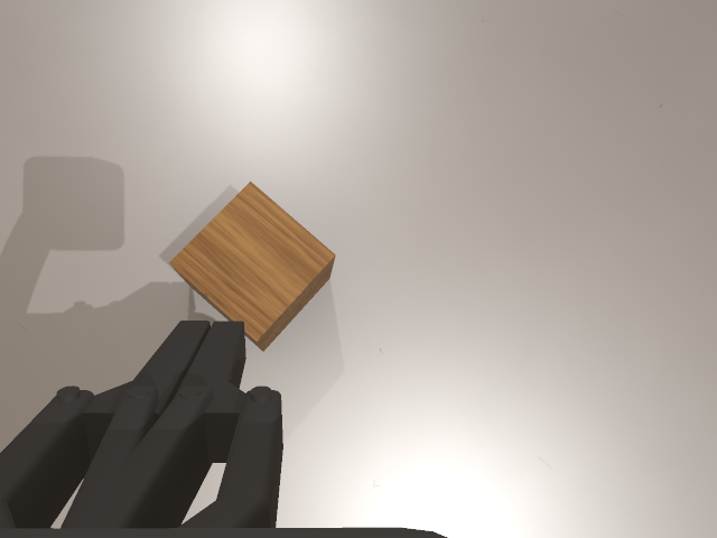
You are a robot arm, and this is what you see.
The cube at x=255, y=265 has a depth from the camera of 24.6 cm.
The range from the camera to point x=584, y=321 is 30.4 cm.
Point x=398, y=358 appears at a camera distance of 29.1 cm.
